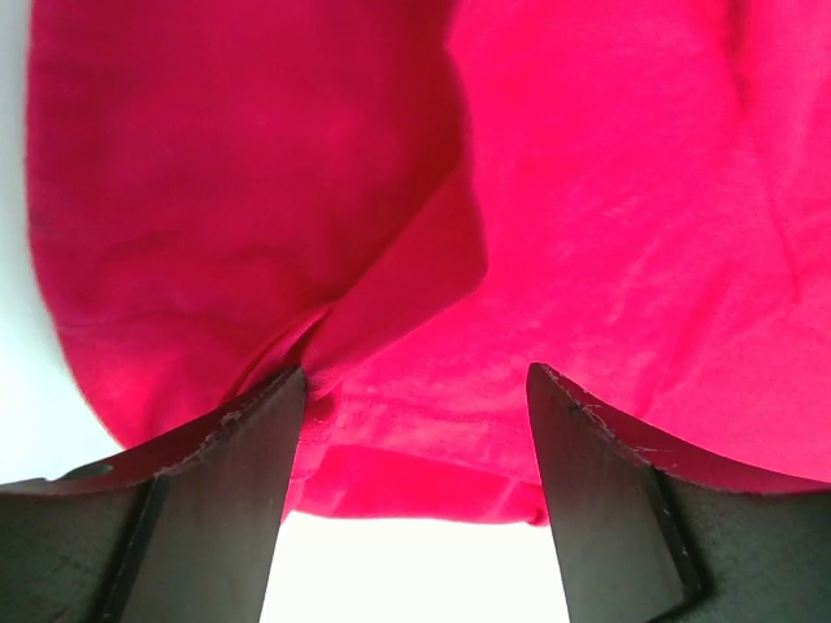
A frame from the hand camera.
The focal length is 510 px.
What's the forward offset of the cloth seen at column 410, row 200 from the fingertips along the tool axis? Tell me briefly. Answer: About 3.4 cm, forward only.
